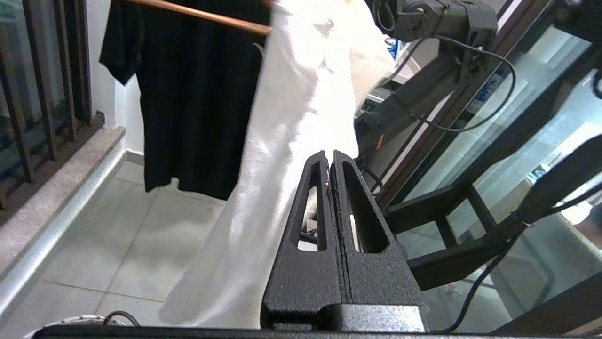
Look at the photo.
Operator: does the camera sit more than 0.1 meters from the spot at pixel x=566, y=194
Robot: yes
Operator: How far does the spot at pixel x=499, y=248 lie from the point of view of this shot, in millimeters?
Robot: 277
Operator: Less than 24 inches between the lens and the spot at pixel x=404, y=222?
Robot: yes
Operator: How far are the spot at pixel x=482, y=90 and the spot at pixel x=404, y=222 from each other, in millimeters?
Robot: 1239
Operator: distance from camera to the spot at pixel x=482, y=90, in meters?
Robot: 1.329
